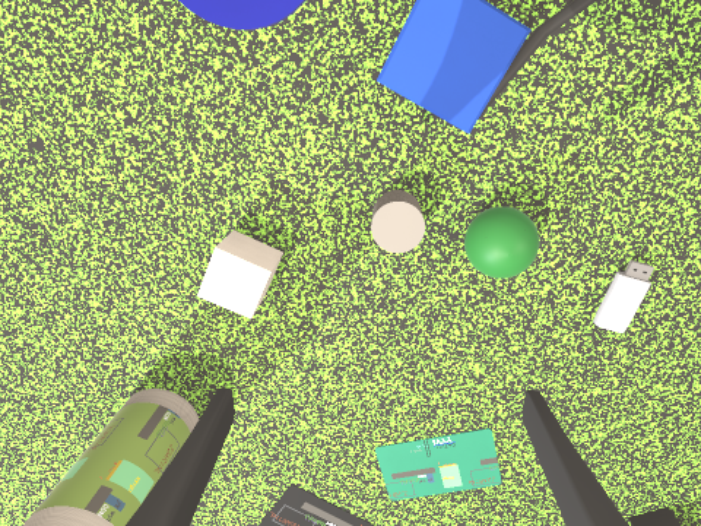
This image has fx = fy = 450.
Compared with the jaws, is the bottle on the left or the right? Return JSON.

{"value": "left"}

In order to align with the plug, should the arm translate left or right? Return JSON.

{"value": "right"}

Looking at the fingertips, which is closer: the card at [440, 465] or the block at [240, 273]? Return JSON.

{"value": "block"}

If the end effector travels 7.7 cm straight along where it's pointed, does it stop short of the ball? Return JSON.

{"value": true}

